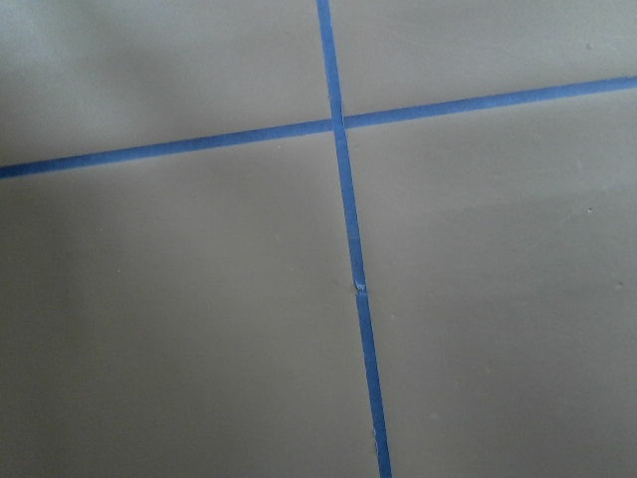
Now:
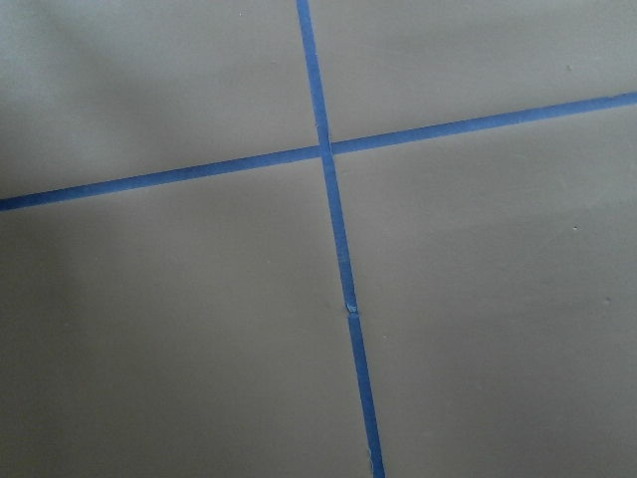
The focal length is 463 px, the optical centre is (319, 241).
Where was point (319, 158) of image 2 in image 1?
[332, 132]
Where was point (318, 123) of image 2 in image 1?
[330, 97]
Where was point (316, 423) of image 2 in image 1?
[320, 402]
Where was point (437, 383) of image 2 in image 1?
[445, 365]
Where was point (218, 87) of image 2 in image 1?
[230, 56]
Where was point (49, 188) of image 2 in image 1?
[54, 156]
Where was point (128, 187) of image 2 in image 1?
[135, 157]
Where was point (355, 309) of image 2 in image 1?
[364, 287]
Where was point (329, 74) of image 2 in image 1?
[344, 46]
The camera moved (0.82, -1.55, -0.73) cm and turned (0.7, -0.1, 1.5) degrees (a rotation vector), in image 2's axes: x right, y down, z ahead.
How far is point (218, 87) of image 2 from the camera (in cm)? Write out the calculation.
In image 1: (230, 56)
Lens distortion: small
With the camera's turn undone = (230, 56) rotated by (-0.7, 0.1, -1.5) degrees = (227, 65)
Disparity in y = 65 − 87 = -22 px
Pixels from centre = 65 − 241 = -176 px
Depth = (focal length × move down − pixels from centre × move ahead) / disparity = (463 × (-1.55) − (-176) × (-0.73)) / (-22) = (-717.65 − 128.48) / (-22) = -846.13 / (-22) = 38.5 cm
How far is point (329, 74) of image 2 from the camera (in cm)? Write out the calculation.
In image 1: (344, 46)
Lens distortion: small
With the camera's turn undone = (344, 46) rotated by (-0.7, 0.1, -1.5) degrees = (340, 52)
Disparity in y = 52 − 74 = -22 px
Pixels from centre = 52 − 241 = -189 px
Depth = (focal length × move down − pixels from centre × move ahead) / disparity = (463 × (-1.55) − (-189) × (-0.73)) / (-22) = (-717.65 − 137.97) / (-22) = -855.62 / (-22) = 38.9 cm
